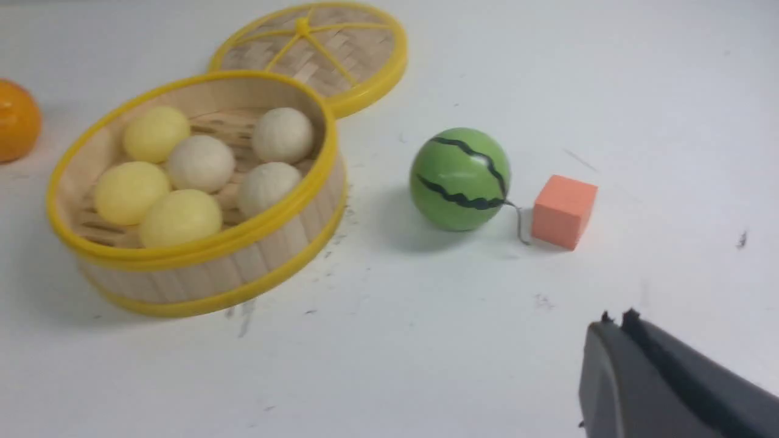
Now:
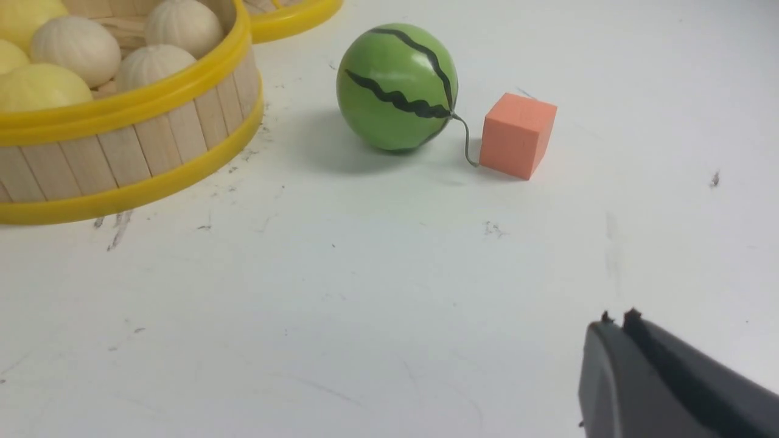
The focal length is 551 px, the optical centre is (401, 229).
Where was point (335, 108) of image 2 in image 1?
[406, 187]
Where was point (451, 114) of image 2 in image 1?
[505, 201]
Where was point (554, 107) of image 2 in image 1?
[594, 187]
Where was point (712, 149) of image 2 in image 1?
[747, 207]
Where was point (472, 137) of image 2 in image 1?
[525, 208]
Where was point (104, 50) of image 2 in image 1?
[222, 161]
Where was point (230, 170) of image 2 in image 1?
[325, 255]
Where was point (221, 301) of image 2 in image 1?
[333, 378]
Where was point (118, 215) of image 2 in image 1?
[244, 304]
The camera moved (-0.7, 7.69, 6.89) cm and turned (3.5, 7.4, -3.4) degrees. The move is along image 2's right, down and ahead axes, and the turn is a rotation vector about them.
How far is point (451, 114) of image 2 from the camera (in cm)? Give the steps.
Same point in image 1: (505, 201)
Lens distortion: small
Corrected for the turn = (505, 201) rotated by (-3.5, -7.4, 3.4) degrees = (433, 239)
Parallax in y = 239 - 114 = 125 px
Pixels from centre = 239 - 229 = 10 px
Depth = (focal length · move down - pixels from centre · move ahead) / parallax = (551 · 7.69 - 10 · 6.89) / 125 = (4237.19 - 68.9) / 125 = 4168.29 / 125 = 33.3 cm
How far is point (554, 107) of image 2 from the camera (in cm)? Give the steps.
Same point in image 1: (594, 187)
Lens distortion: small
Corrected for the turn = (594, 187) rotated by (-3.5, -7.4, 3.4) degrees = (518, 231)
Parallax in y = 231 - 107 = 124 px
Pixels from centre = 231 - 229 = 2 px
Depth = (focal length · move down - pixels from centre · move ahead) / parallax = (551 · 7.69 - 2 · 6.89) / 124 = (4237.19 - 13.78) / 124 = 4223.41 / 124 = 34.1 cm
